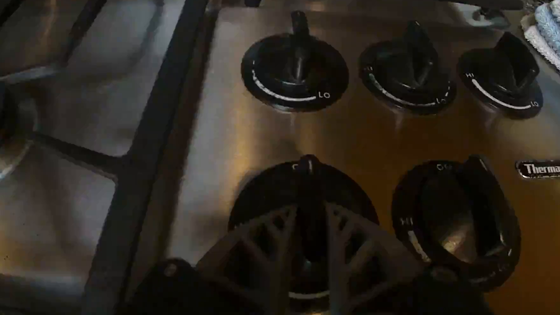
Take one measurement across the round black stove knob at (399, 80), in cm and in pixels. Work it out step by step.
Actual span ~ 4.2 cm
Edges: (376, 95), (438, 58)
Span in the image = sqrt((438 - 376)**2 + (95 - 58)**2) = 72 px
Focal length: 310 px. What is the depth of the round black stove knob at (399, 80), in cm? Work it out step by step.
Distance from the camera = focal length * actual span / span in the image = 310 * 4.2 / 72 = 18.1 cm
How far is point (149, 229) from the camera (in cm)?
13.1
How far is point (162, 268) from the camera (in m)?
0.080
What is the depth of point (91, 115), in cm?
18.6
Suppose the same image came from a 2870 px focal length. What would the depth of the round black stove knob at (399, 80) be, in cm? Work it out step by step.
Distance from the camera = focal length * actual span / span in the image = 2870 * 4.2 / 72 = 167.4 cm
